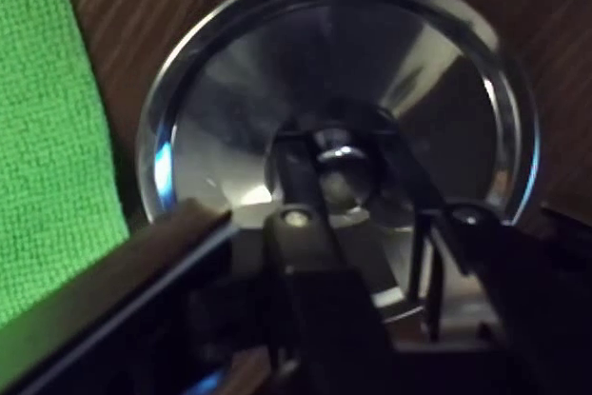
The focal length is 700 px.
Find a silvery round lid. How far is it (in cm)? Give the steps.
Position in the image: (357, 33)
Edges: (148, 99), (528, 90)
Span in pixels = sqrt((528 - 148)^2 + (99 - 90)^2) = 380 px
Physical span ≈ 9.3 cm
Depth = focal length * physical span / span in pixels = 700 * 9.3 / 380 = 17.1 cm
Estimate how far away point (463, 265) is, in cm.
11.0
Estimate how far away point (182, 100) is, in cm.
17.3
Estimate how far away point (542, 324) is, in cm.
9.1
